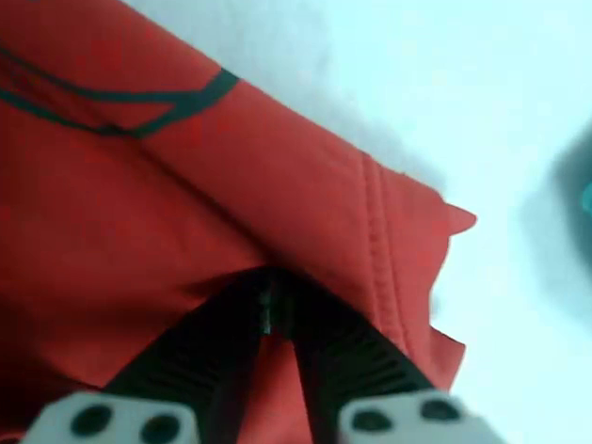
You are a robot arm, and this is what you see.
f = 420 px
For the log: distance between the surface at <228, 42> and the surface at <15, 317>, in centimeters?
9.1 cm
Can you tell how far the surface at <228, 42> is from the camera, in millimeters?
99 mm
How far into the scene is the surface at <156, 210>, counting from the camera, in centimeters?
11.1 cm
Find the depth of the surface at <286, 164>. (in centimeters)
10.4 cm
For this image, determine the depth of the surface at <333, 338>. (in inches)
3.8 in
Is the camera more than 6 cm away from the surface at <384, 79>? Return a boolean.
true
